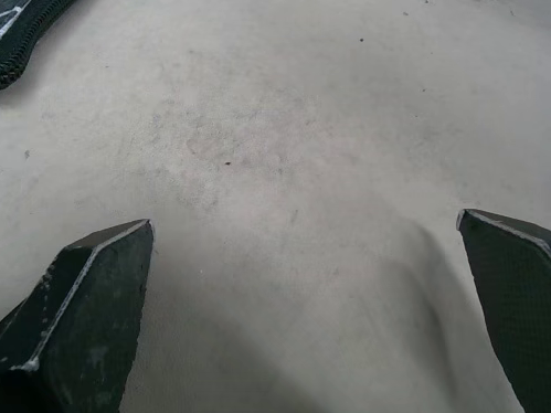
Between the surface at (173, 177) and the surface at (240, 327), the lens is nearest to the surface at (240, 327).
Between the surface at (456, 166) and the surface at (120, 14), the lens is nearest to the surface at (456, 166).
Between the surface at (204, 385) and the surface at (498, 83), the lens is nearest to the surface at (204, 385).
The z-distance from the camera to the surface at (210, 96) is 133 mm.
